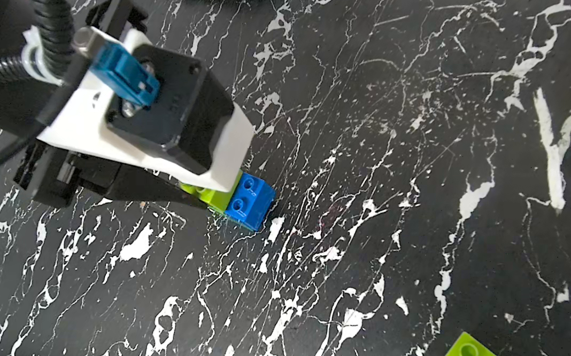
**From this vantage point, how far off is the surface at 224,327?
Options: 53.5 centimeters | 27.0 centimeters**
27.0 centimeters

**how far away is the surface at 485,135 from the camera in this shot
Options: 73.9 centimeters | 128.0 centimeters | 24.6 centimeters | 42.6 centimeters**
24.6 centimeters

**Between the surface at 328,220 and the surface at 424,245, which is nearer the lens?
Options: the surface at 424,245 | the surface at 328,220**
the surface at 424,245

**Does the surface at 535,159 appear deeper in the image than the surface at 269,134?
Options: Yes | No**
No

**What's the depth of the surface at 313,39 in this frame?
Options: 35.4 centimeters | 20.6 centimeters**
35.4 centimeters

